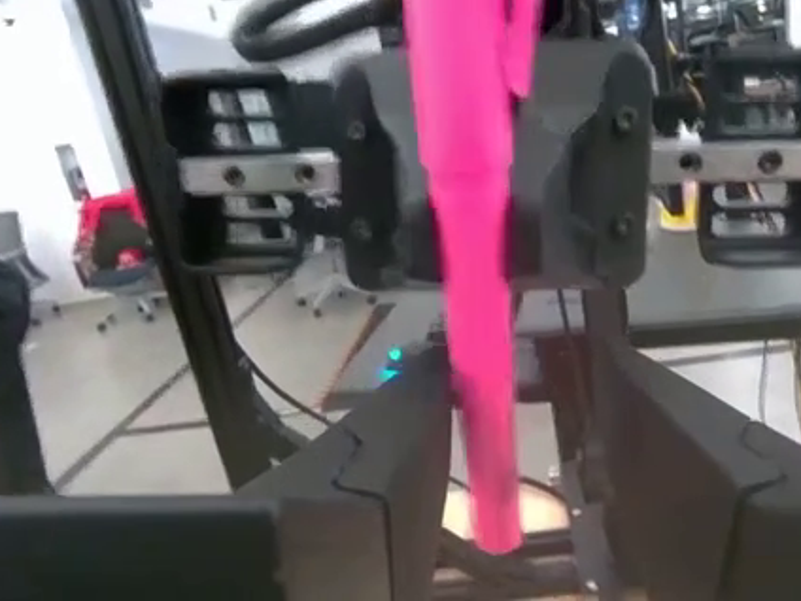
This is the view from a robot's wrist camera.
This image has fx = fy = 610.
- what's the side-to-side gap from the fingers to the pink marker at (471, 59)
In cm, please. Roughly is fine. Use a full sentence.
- The lateral move that lines the hand up with the pink marker at (471, 59) is 1 cm to the left.
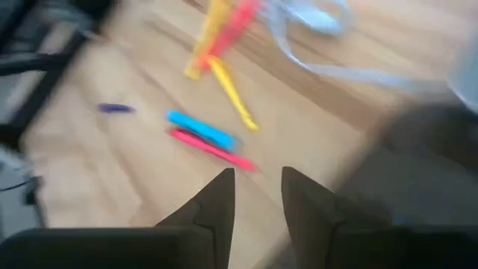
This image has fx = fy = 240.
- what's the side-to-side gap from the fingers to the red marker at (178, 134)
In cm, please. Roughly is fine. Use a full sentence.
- The lateral move that lines the hand up with the red marker at (178, 134) is 9 cm to the left.
